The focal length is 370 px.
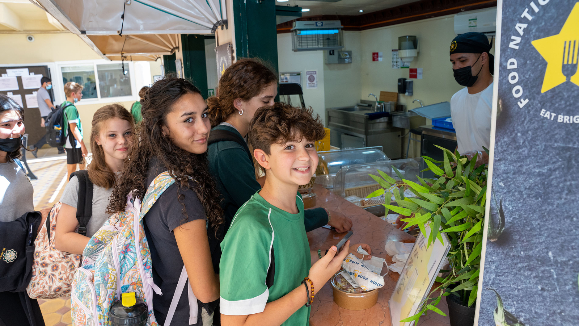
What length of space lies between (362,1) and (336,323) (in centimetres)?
635

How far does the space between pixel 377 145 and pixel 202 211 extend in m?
6.35

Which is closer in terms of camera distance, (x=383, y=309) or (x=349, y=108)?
(x=383, y=309)

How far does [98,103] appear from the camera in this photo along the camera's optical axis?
10.7 m

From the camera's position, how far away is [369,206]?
97.3 inches

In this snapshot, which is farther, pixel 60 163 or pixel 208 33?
pixel 60 163

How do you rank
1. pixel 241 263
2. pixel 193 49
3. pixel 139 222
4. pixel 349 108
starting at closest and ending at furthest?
pixel 241 263
pixel 139 222
pixel 193 49
pixel 349 108

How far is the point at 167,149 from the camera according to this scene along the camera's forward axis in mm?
1374

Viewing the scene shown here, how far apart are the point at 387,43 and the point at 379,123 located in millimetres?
1846

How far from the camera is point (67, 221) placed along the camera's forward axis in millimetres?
1799

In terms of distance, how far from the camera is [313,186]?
285 cm

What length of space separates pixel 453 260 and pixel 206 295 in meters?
0.82

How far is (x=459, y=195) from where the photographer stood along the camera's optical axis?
0.98 meters

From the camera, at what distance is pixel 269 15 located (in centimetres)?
274

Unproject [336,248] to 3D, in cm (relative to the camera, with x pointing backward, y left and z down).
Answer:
(-118, -15, 27)

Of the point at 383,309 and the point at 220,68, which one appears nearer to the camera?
the point at 383,309

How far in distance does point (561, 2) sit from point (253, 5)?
2.35m

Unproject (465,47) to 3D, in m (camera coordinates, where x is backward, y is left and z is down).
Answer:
(-2.82, -1.34, -0.88)

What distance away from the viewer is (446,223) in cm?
97

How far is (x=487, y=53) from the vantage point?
2.86 m

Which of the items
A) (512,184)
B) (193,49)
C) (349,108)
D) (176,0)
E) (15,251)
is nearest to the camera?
(512,184)

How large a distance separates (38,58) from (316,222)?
1072cm

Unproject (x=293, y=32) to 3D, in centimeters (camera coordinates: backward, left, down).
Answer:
(-689, -7, -242)
